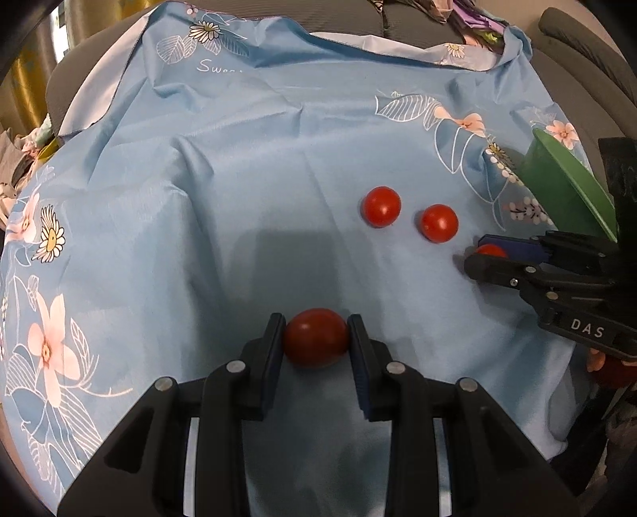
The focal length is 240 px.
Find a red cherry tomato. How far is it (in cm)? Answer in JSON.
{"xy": [317, 334], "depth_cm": 9.9}
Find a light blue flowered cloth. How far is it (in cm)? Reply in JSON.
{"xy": [209, 245], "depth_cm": 14.1}
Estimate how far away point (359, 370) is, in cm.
8.2
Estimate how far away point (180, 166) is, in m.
0.140
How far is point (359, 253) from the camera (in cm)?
15.2
